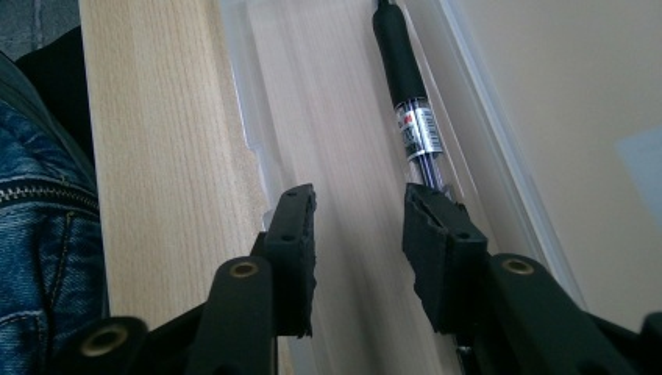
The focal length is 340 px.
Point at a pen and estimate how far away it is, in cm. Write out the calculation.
Location: (417, 124)
Opposite edges: (394, 106), (427, 96)
Apparent span = √((427 - 394)² + (106 - 96)²) = 34 px
Physical span ≈ 1.1 cm
Distance from the camera = focal length · physical span / apparent span = 340 · 1.1 / 34 = 11.0 cm
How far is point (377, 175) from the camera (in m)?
0.119
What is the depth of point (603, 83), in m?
0.121
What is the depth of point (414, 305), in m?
0.108
